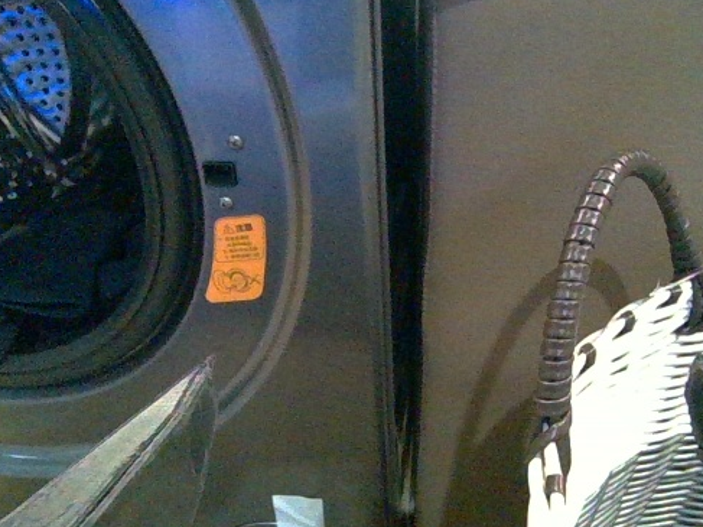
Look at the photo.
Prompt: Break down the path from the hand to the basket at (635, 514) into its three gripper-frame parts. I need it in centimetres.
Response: In gripper coordinates, the offset from the fingertips to the basket is 16.2 centimeters to the right, 29.0 centimeters down and 17.5 centimeters forward.

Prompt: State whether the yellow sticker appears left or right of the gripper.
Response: Aligning the TCP with the yellow sticker requires a shift to the left.

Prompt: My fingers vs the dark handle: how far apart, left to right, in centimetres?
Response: To be in line with the dark handle, the fingertips should slide 5.1 centimeters to the right.

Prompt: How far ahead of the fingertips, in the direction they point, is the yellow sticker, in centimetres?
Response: Along the gripper's pointing direction, the yellow sticker lies ahead of the fingertips by 21.8 centimeters.

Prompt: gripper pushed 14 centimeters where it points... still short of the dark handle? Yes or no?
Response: no

